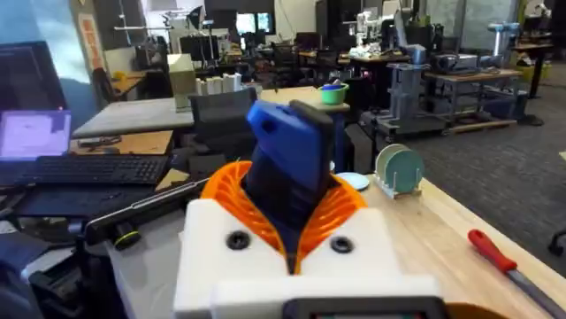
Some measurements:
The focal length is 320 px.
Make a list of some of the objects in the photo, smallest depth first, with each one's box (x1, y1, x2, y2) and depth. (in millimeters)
round plate: [385, 149, 424, 192]; 860 mm
round plate: [375, 144, 407, 179]; 899 mm
round plate: [337, 172, 370, 191]; 952 mm
black keyboard: [19, 154, 168, 185]; 1036 mm
laptop: [0, 111, 71, 186]; 1529 mm
black monitor: [0, 42, 66, 112]; 1543 mm
black office chair: [190, 88, 257, 160]; 2064 mm
green bowl: [318, 83, 348, 105]; 2469 mm
black office chair: [92, 67, 119, 104]; 2979 mm
black monitor: [180, 35, 219, 61]; 4647 mm
black office chair: [316, 50, 340, 85]; 5145 mm
black office chair: [272, 43, 302, 88]; 5459 mm
black monitor: [332, 35, 356, 52]; 5618 mm
black monitor: [256, 29, 266, 44]; 5776 mm
black monitor: [295, 32, 322, 50]; 5917 mm

